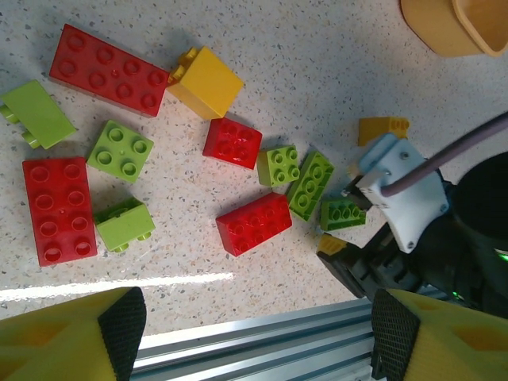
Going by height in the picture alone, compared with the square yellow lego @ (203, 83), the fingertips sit lower.
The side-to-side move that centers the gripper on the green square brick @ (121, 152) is 88 mm left.
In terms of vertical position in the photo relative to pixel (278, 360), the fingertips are further up.
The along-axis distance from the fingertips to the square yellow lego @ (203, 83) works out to 150 mm.
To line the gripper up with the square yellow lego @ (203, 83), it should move 38 mm left and 42 mm up.
